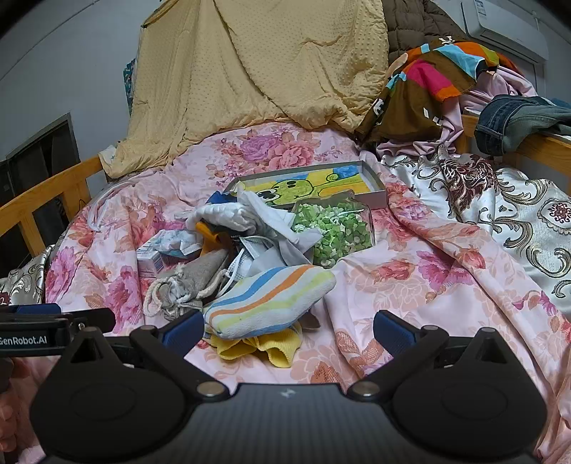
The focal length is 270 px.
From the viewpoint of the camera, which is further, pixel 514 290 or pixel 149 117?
pixel 149 117

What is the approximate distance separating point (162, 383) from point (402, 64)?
954 millimetres

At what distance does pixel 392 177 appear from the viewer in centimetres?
57.2

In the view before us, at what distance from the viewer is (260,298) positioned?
9.69 inches

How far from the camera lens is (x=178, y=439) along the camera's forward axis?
1.46 inches

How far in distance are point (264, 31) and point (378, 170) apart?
0.910 meters

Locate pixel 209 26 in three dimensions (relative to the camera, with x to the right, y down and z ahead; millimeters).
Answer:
(-369, -1027, 869)

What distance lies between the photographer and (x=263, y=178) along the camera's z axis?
71.7 centimetres

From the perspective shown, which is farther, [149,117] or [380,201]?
[149,117]

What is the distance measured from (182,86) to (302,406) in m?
1.264

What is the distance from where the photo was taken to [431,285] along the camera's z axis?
0.302 meters

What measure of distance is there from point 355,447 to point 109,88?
1.767 m

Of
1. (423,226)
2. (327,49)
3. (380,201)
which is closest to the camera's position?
(423,226)

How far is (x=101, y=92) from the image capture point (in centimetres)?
106.9

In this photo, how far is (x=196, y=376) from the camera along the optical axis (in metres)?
0.060

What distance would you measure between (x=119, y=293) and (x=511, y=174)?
644mm

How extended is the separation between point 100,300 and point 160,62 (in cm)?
127.4

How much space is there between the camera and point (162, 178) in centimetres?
65.3

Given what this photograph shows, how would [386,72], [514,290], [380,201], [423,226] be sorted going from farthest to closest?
[386,72] → [380,201] → [423,226] → [514,290]

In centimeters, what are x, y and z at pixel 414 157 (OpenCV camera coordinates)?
(33.3, -24.0, 61.7)

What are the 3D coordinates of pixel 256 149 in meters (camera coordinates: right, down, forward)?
(-0.106, -0.319, 0.811)

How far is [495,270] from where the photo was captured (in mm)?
241

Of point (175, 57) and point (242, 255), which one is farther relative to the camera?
point (175, 57)
